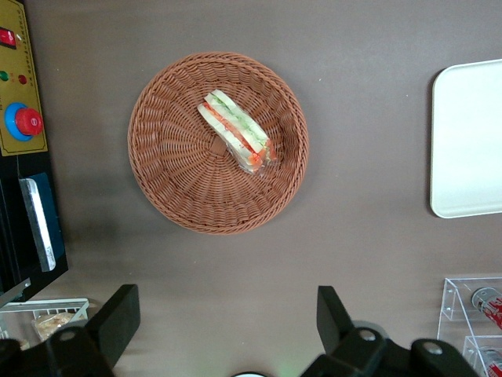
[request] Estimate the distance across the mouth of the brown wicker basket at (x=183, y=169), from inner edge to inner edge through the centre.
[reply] 274 millimeters.
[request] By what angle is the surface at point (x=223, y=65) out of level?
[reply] 61 deg.
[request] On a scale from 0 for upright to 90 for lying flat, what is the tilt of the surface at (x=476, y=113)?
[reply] 88 deg.
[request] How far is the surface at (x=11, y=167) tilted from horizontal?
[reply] 89 deg.
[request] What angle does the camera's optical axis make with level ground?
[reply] 76 deg.
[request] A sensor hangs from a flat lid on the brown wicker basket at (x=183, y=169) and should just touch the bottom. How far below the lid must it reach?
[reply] 42 millimeters.
